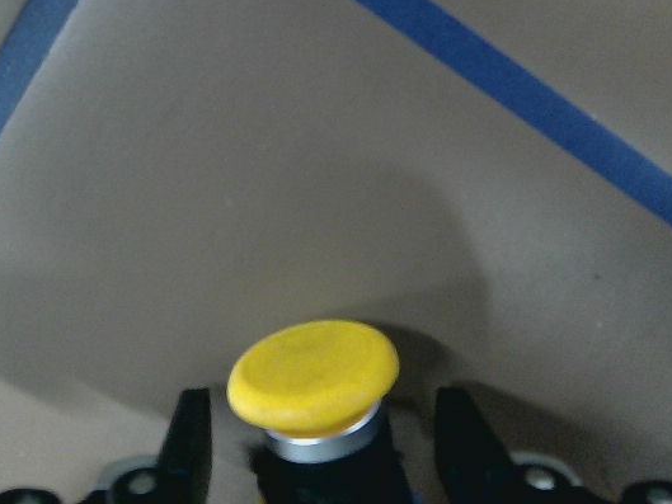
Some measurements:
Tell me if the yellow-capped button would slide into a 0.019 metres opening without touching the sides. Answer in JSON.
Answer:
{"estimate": false}
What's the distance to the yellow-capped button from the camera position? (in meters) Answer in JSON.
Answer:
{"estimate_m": 0.128}
